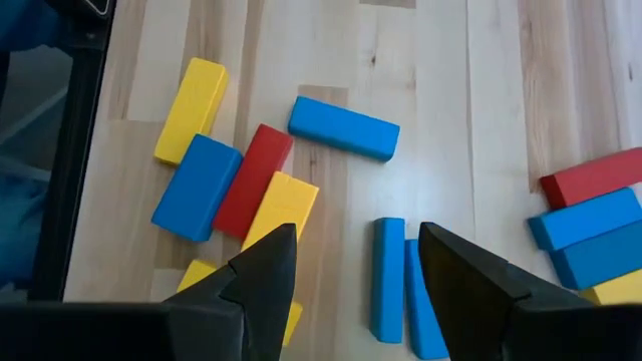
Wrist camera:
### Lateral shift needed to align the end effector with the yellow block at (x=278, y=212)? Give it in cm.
Left by 4 cm.

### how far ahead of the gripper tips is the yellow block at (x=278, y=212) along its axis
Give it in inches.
3 in.

